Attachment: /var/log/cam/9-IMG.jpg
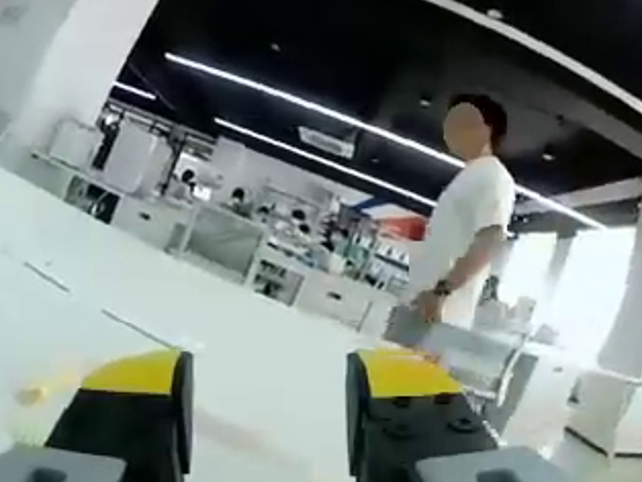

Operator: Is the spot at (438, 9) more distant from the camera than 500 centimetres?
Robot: No
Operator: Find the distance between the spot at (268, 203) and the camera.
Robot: About 449 centimetres
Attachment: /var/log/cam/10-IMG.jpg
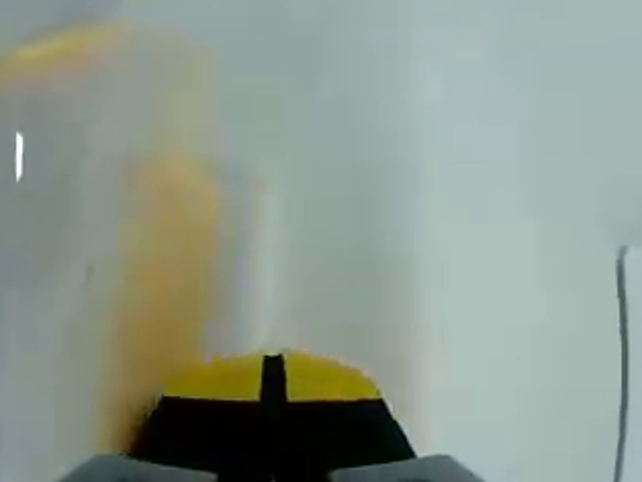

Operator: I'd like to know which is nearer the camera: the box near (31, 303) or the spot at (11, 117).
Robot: The box near (31, 303)
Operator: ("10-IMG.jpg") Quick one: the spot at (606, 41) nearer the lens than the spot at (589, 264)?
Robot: No
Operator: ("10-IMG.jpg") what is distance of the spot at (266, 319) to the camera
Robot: About 15 centimetres
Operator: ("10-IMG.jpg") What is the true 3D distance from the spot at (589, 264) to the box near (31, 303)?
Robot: About 23 centimetres
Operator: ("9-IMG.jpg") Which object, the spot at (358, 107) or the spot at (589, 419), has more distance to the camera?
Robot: The spot at (358, 107)
